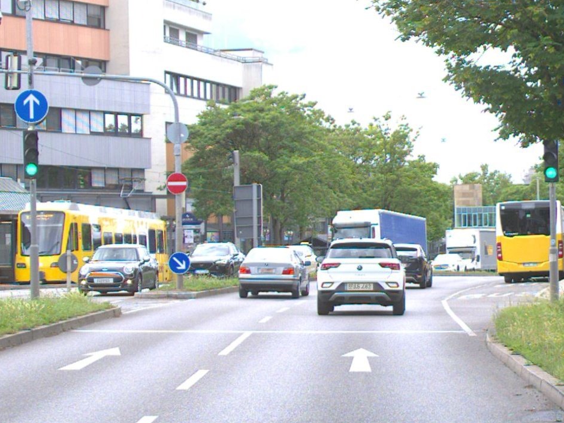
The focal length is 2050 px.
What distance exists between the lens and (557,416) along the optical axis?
56.0ft

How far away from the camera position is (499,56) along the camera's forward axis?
30153 millimetres

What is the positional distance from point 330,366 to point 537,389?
4.22 meters

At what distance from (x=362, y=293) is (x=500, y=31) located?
1145 cm

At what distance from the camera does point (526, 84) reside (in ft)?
98.0

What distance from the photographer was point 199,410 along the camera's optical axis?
58.0 ft

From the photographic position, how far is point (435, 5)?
32.7 meters

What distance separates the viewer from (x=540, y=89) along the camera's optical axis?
98.6 ft

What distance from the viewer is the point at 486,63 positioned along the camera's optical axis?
29.8m

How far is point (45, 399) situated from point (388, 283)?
21824 millimetres

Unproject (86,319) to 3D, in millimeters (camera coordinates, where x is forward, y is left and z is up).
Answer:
(33747, 3196, -1747)

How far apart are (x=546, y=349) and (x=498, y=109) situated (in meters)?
7.33

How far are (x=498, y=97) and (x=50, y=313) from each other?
7.89 metres

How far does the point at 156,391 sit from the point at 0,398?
1521mm

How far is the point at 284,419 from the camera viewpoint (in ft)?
55.4

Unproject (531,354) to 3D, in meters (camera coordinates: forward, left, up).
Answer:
(23.63, -2.88, -1.65)

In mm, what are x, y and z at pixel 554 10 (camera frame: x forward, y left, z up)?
(28547, -3797, 2788)

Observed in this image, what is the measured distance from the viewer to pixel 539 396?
19045mm
